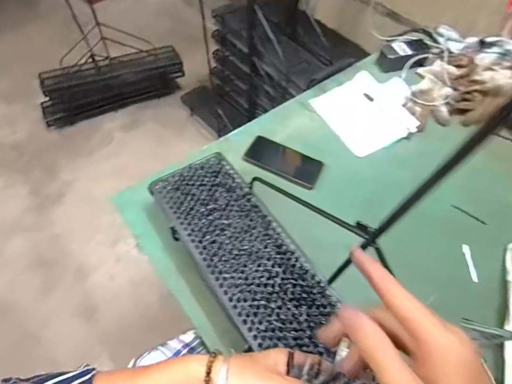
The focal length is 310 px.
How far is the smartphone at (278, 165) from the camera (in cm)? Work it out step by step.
Opposite edges: (248, 147), (318, 178)
Actual size across the line of sight ~ 16.3 cm
Size in pixels = sqrt((318 - 248)**2 + (178 - 147)**2) = 77 px
Distance = focal length * actual size / size in pixels = 310 * 16.3 / 77 = 65.6 cm
